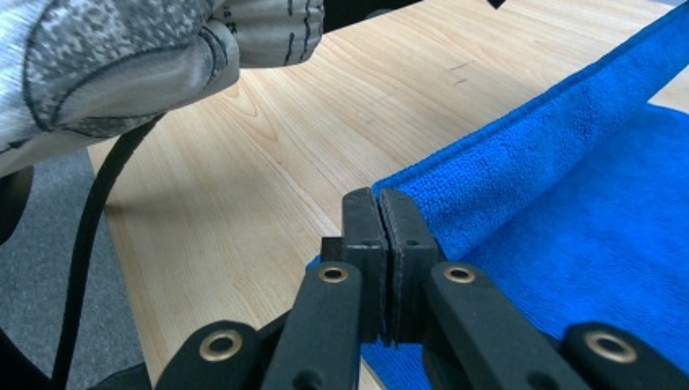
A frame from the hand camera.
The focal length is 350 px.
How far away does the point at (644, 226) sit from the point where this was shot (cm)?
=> Estimated at 20.3 centimetres.
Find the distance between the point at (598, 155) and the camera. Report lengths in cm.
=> Maybe 24.4 centimetres.
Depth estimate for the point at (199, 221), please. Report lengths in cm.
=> 22.5 centimetres.
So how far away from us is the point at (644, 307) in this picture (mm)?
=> The point at (644, 307) sits about 170 millimetres away.
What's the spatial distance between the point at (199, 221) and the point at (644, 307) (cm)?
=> It comes to 24.7 centimetres.
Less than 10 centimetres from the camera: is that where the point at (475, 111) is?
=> no
